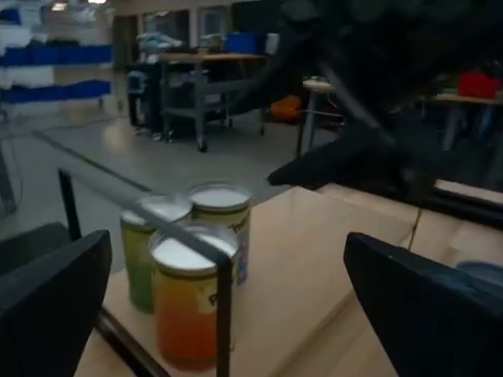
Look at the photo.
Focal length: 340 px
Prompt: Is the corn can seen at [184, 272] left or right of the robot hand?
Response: Left

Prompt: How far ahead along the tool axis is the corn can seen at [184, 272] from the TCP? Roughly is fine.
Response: 10 cm

